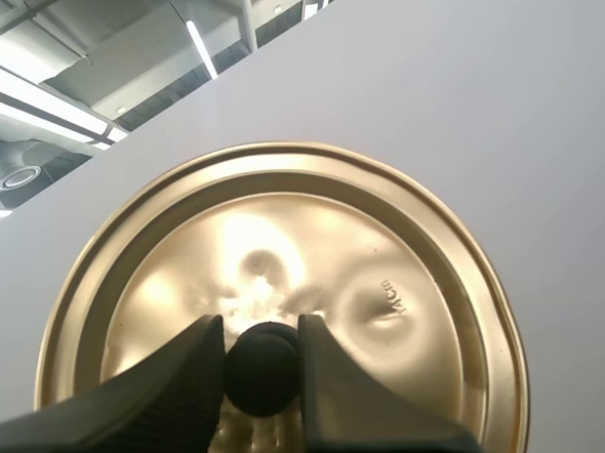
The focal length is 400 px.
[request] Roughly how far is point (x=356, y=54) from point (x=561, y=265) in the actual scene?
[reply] approx. 25.5 cm
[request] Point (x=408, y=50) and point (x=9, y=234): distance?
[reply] approx. 39.6 cm
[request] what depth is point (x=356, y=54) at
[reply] approx. 37.1 cm
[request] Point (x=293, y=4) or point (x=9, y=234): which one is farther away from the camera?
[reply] point (x=293, y=4)
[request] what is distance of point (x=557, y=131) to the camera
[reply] approx. 34.8 cm
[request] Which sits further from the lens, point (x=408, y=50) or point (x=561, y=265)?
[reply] point (x=408, y=50)
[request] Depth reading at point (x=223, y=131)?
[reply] approx. 35.7 cm
